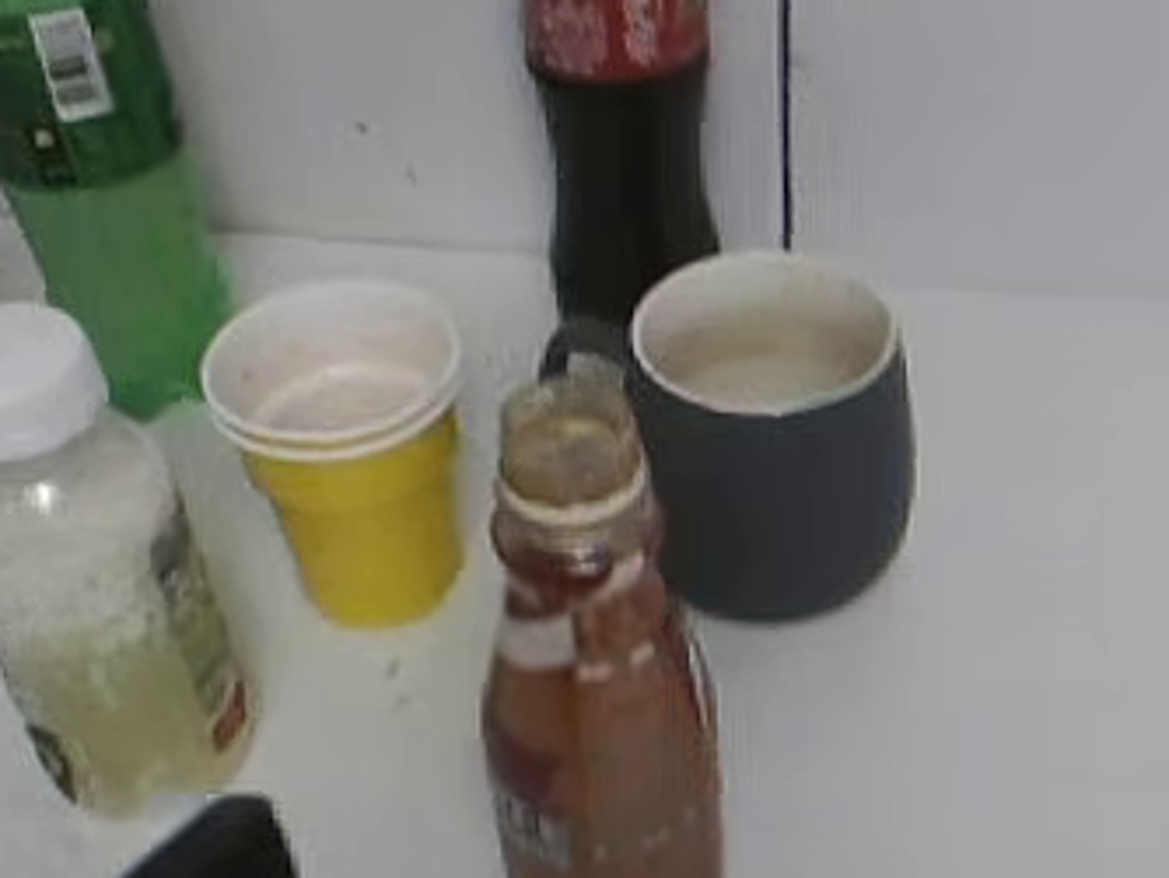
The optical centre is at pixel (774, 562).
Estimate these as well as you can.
<question>Determine the 3D coordinates of the cup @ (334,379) in the camera frame, defined as x right, y down, z forward, and express them in inches.</question>
<answer>(-5.2, -2.2, 20.4)</answer>
